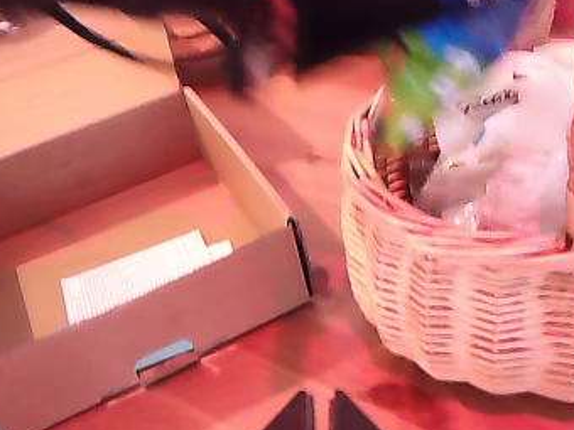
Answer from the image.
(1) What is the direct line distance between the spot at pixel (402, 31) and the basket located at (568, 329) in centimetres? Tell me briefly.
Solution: It's about 14.6 cm.
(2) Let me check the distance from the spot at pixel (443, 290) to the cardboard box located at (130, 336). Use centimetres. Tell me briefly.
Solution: 17.6 cm or so.
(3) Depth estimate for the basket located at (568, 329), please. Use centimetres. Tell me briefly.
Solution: Depth: 32.8 cm.
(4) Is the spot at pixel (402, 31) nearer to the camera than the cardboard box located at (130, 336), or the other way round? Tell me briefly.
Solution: The spot at pixel (402, 31), it seems.
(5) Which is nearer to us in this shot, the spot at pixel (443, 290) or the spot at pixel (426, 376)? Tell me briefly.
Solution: The spot at pixel (443, 290) is the nearer one.
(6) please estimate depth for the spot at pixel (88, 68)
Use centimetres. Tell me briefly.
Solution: 65.7 cm, roughly.
